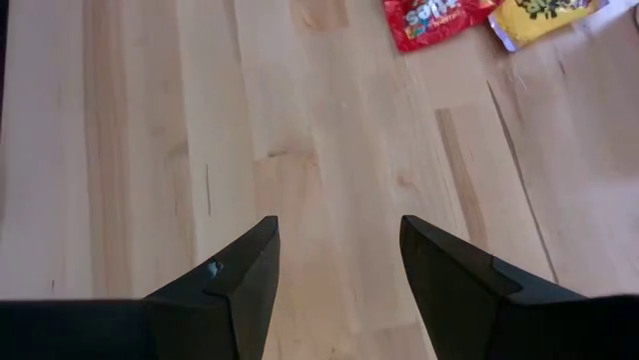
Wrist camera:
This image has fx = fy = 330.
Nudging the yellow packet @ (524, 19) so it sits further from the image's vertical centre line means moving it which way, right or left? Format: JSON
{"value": "right"}
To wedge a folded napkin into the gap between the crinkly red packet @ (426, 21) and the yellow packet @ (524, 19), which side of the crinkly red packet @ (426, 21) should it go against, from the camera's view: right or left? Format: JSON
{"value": "right"}
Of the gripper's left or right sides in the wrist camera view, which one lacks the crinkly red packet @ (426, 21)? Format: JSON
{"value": "left"}
